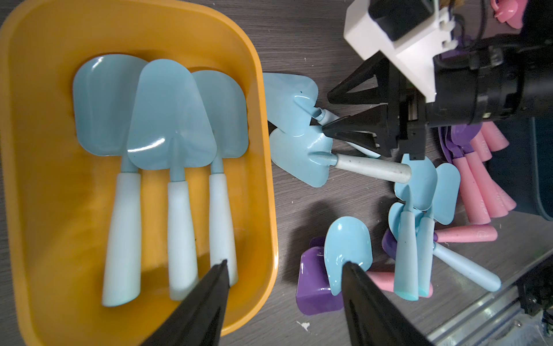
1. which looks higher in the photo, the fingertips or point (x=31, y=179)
point (x=31, y=179)
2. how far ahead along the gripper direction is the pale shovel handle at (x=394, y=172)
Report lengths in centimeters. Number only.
15.6
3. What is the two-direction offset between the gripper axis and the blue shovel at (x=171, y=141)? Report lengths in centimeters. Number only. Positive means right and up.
-9.6, +3.1
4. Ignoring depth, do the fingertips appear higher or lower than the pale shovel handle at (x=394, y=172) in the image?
lower
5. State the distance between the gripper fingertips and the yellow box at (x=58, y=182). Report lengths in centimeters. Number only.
17.3
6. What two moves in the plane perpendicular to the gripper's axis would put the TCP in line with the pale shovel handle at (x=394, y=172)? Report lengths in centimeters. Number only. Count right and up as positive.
+14.5, -3.0
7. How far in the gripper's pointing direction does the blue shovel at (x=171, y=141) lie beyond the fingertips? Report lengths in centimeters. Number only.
9.7
